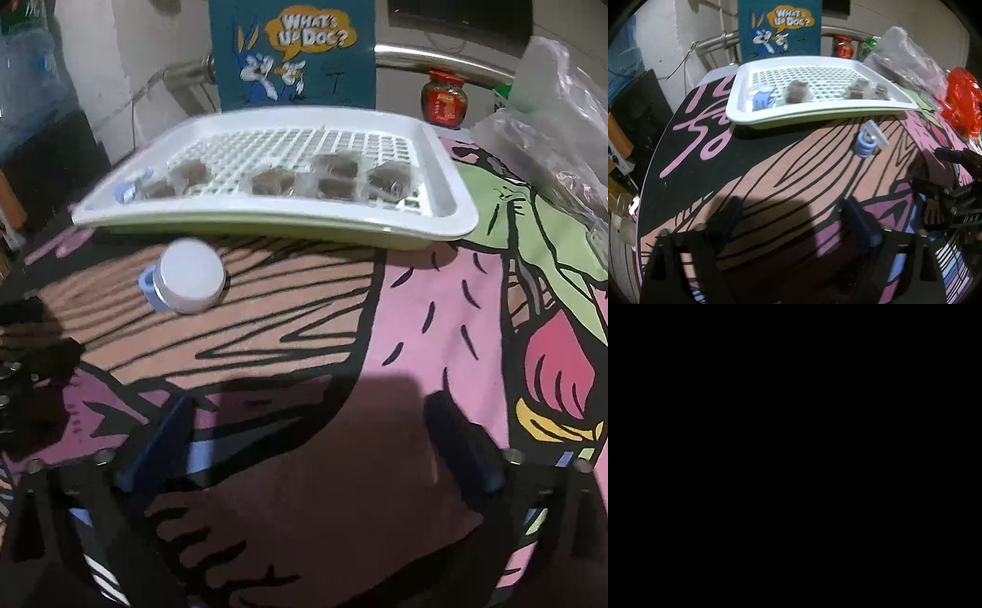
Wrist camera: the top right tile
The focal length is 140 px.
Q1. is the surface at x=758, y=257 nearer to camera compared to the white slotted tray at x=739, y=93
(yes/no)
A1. yes

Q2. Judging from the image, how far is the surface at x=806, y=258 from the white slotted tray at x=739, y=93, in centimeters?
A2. 20.3 centimeters

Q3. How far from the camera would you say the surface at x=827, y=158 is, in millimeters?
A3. 148 millimeters

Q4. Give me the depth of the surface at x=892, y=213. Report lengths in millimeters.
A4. 106 millimeters

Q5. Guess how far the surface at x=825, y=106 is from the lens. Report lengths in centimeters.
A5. 14.4 centimeters

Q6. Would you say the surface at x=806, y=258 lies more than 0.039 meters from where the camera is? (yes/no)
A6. yes

